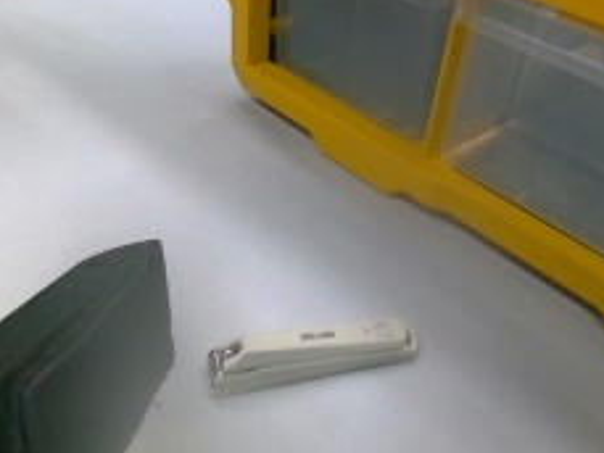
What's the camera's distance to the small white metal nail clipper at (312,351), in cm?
About 18.6 cm.

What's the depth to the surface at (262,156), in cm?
About 29.4 cm.

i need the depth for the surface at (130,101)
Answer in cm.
About 32.7 cm.

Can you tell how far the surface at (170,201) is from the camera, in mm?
About 261 mm.

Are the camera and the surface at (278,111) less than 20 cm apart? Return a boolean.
False

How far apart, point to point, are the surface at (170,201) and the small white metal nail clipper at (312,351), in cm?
About 10.9 cm.

